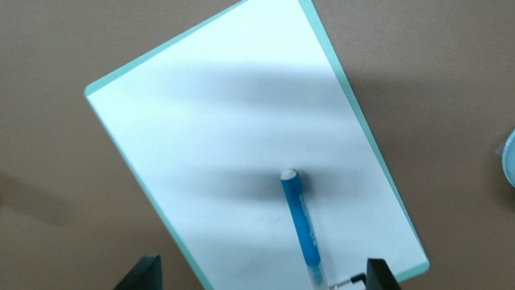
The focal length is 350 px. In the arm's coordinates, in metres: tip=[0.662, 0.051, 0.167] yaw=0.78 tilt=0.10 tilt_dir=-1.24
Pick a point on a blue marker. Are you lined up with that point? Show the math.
Blue marker: at (289, 176)
Where the gripper would land: (284, 166)
Offset right in the picture ≈ 0.004 m
Offset up in the picture ≈ -0.007 m
Picture right, in the arm's axes = (cos(yaw), sin(yaw)) = (cos(0.78), sin(0.78)) = (0.711, 0.703)
Picture up, in the arm's axes = (-sin(yaw), cos(yaw)) = (-0.703, 0.711)
Move = offset right × picture right + offset up × picture up = 0.004 × (0.711, 0.703) + (-0.007) × (-0.703, 0.711) = (0.008, -0.002) m
Target = tip + move = (0.662, 0.051) + (0.008, -0.002) = (0.670, 0.049) m
Distance to move = √(0.008² + (-0.002)²) = 0.008 m
Lined up (within 0.02 m)? 0.008 < 0.02, so yes
